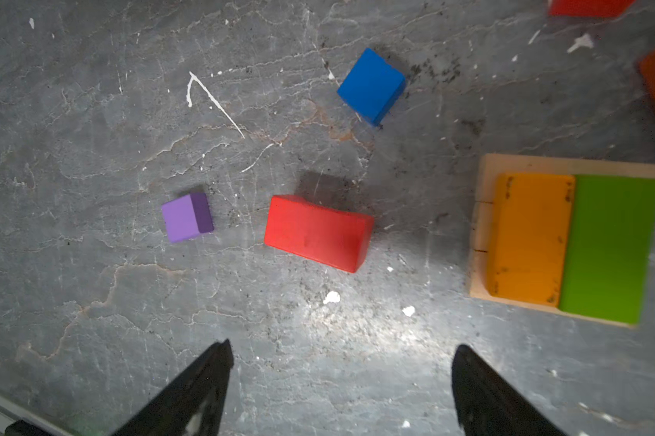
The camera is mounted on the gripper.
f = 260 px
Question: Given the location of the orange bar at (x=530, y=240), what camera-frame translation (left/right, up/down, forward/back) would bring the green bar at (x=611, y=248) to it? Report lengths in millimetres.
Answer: 29 mm left, then 2 mm up, then 9 mm forward

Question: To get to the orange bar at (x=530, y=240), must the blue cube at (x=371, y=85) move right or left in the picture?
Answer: right

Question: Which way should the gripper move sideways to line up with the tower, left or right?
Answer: right

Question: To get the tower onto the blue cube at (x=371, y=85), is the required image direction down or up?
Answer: up

